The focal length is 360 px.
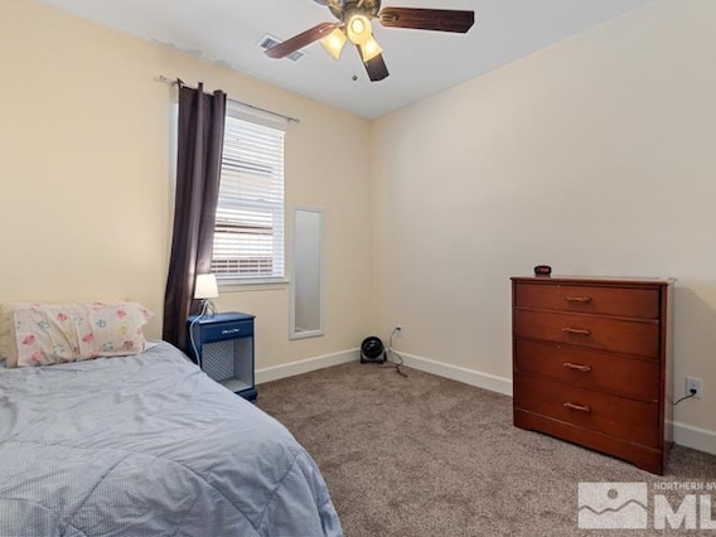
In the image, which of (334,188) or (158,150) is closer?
(158,150)

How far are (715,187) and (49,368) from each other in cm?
383

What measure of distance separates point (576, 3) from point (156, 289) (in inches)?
140

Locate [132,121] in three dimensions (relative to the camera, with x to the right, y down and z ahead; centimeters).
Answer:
(-167, -110, 274)

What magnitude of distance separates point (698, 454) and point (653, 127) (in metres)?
1.98

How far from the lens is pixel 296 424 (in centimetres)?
248

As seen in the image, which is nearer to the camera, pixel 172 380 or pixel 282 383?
pixel 172 380

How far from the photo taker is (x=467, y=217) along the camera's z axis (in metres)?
3.30

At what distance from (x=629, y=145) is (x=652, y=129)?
5.6 inches

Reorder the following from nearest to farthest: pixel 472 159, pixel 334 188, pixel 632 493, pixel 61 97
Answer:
pixel 632 493
pixel 61 97
pixel 472 159
pixel 334 188

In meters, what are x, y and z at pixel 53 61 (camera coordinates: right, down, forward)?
(-2.00, -1.37, 2.44)

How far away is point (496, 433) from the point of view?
7.56 feet

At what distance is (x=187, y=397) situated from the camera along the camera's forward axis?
147cm

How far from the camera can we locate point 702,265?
205 cm

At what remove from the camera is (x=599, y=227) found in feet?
8.11

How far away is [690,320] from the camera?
6.82 ft

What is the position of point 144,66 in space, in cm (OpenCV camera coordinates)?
(-162, -154, 279)

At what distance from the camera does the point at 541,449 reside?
2.09 metres

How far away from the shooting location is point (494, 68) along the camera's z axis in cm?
304

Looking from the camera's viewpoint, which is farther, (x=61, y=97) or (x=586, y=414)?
(x=61, y=97)

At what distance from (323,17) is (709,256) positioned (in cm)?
285

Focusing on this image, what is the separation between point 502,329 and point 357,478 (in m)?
1.79

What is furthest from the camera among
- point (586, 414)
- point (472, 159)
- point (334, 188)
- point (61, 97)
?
point (334, 188)
